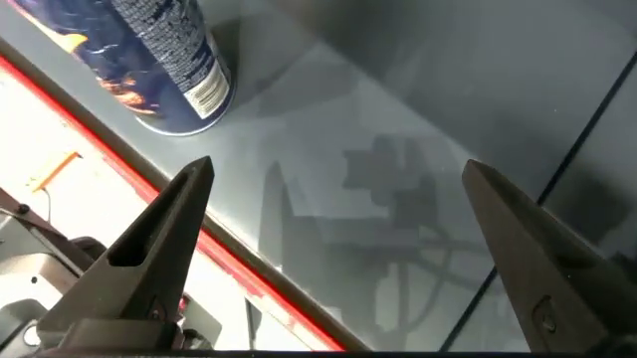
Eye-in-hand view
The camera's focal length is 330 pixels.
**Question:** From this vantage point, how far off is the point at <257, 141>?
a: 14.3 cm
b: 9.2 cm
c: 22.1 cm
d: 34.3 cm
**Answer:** c

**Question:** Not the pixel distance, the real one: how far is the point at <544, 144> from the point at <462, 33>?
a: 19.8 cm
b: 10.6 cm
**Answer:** b

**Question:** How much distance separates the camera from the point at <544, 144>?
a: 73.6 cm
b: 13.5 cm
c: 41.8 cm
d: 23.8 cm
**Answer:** d

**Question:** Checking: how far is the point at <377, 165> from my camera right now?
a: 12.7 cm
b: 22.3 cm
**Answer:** b

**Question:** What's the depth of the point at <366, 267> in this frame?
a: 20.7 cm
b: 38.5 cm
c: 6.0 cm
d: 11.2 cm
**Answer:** a

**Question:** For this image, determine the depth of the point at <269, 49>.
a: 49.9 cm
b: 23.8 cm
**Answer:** b

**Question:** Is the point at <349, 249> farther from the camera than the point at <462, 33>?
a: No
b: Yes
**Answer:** a

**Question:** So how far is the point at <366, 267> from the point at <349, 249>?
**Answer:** 1.5 cm

